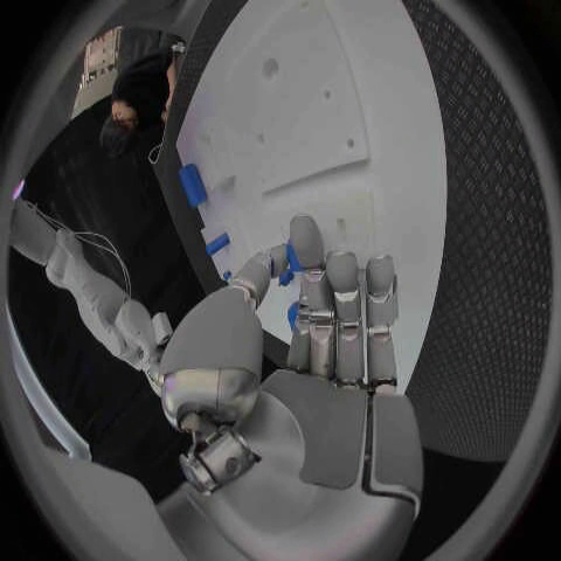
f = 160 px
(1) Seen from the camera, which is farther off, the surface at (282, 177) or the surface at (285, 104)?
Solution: surface at (282, 177)
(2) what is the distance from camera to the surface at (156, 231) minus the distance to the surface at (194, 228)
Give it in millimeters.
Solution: 133
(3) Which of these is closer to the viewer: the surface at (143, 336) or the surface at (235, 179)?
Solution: surface at (235, 179)
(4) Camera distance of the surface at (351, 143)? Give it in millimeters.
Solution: 82
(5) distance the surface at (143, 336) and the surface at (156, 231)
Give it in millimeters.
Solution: 419
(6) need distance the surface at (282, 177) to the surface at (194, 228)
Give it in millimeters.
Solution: 340
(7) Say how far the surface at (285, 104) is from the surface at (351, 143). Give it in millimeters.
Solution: 58
